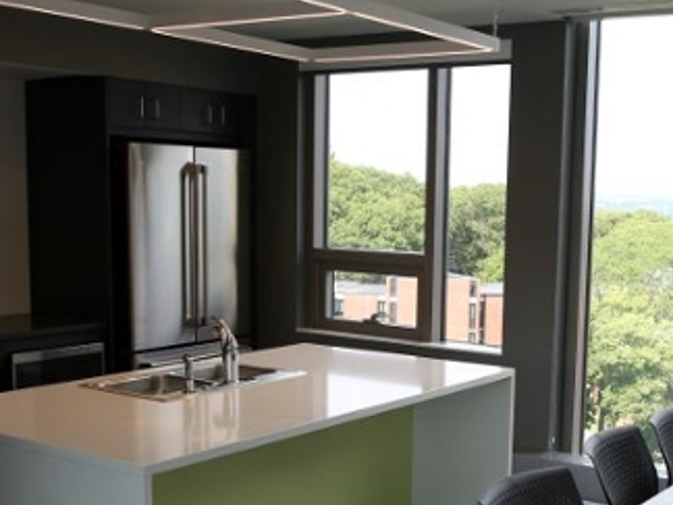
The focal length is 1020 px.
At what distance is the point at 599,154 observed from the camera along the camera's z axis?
5507mm

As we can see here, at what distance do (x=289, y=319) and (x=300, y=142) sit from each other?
1.14 m

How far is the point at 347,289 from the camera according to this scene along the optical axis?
260 inches

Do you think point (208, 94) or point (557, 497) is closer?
point (557, 497)

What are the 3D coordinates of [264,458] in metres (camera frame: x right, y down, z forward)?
(-0.27, 0.79, 3.93)

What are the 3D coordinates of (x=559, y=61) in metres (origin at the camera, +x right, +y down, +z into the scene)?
(1.19, -1.02, 5.45)

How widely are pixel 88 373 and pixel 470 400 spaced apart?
246 centimetres

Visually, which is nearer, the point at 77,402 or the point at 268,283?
the point at 77,402

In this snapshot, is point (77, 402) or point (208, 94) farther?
point (208, 94)

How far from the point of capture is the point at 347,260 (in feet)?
21.5

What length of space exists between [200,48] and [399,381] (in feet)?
10.5

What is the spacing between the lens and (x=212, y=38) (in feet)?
14.4

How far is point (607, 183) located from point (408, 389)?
2173 mm

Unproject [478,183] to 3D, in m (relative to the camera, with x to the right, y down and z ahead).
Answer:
(0.83, -0.40, 5.95)

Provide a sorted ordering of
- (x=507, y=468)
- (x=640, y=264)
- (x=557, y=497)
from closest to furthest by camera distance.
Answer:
1. (x=557, y=497)
2. (x=507, y=468)
3. (x=640, y=264)

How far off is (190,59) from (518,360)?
2726 millimetres

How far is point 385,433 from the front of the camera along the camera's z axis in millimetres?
4532

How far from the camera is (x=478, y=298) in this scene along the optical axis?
5.96m

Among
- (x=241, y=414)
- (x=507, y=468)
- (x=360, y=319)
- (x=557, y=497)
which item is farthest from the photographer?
(x=360, y=319)

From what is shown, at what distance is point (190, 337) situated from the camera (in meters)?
6.37

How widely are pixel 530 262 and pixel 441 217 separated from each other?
73 cm

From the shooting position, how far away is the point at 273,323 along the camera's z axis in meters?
6.86

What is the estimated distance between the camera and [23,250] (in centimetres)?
643
